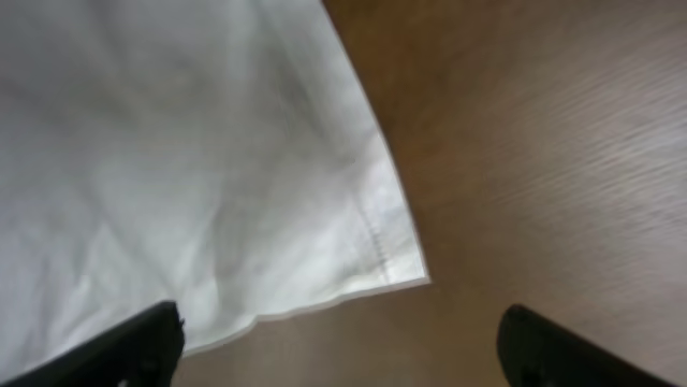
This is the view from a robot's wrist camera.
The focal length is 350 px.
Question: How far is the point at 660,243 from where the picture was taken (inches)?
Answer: 5.8 in

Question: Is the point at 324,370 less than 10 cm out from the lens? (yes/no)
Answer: no

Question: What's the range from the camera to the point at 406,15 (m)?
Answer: 0.125 m

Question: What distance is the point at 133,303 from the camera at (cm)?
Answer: 22.1 cm

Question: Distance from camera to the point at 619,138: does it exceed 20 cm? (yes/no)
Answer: no

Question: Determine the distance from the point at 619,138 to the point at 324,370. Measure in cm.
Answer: 19.7 cm

